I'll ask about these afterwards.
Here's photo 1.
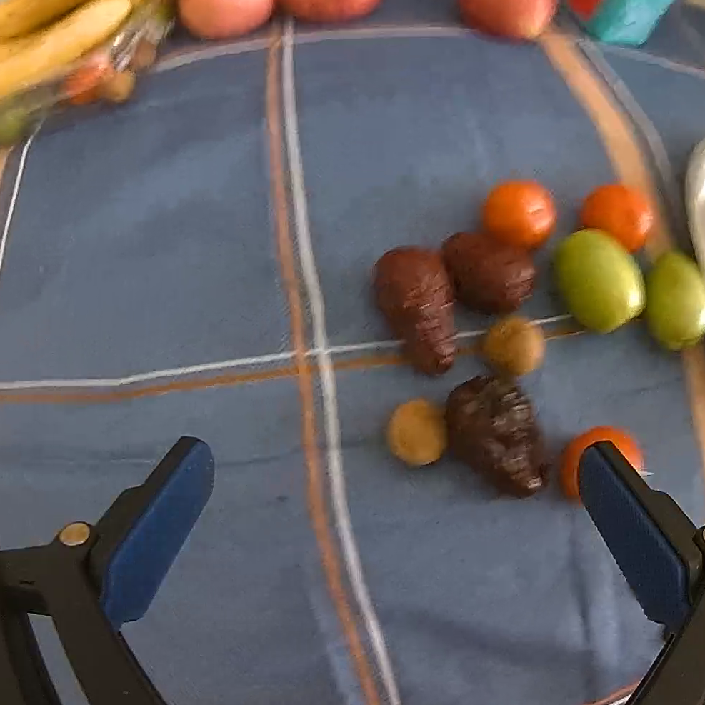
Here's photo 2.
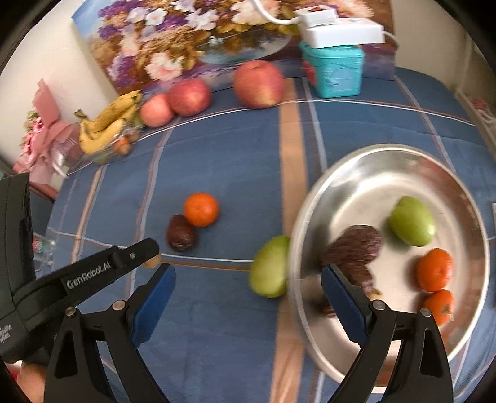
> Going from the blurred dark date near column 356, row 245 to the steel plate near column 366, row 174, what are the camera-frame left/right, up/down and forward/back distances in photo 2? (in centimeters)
3 centimeters to the right / 6 centimeters up / 3 centimeters forward.
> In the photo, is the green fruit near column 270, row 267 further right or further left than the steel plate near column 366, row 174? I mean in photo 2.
Left.
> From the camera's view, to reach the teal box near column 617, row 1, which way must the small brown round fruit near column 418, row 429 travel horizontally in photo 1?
Right.
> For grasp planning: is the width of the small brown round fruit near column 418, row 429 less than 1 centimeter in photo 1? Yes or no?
No.
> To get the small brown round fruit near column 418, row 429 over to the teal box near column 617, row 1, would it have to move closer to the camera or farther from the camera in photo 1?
Farther.
